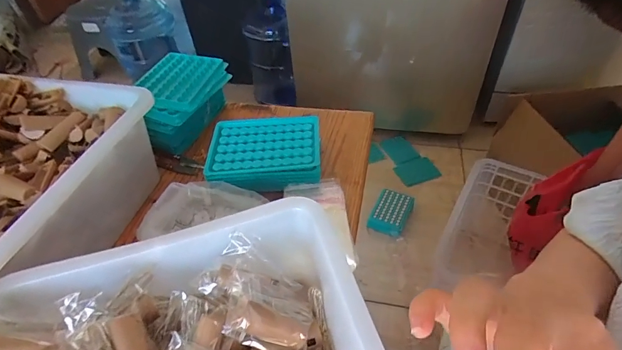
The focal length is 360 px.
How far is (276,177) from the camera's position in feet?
1.350

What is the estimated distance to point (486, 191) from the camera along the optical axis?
2.887ft

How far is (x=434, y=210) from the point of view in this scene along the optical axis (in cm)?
104.9

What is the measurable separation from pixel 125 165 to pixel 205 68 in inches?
7.72

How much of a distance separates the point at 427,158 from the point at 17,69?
180.4 centimetres

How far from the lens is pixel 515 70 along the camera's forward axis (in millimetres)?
1074

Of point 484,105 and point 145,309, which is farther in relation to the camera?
point 484,105

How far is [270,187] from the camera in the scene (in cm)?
42.5

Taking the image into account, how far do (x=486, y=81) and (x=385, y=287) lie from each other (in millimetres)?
688

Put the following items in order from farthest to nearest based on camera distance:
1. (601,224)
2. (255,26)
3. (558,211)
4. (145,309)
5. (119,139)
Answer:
(255,26) > (558,211) > (119,139) > (601,224) > (145,309)

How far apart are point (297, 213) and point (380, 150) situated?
3.243ft

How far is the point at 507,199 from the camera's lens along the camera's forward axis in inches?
34.05

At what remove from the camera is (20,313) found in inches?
9.90

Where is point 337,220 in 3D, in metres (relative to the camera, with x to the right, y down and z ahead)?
(0.028, 0.048, 0.385)

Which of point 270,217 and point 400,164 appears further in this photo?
point 400,164

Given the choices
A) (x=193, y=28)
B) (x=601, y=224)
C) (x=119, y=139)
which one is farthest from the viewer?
(x=193, y=28)

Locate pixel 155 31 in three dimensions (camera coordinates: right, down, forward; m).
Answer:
(-0.613, -0.568, 1.438)

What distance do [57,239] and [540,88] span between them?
1269 mm

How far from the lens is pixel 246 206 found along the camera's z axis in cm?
39.4

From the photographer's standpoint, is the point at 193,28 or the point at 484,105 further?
the point at 193,28

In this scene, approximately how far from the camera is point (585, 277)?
0.877 ft

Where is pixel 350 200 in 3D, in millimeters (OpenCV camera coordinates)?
(45, 29, 418)

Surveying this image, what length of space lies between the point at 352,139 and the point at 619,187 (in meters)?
0.286
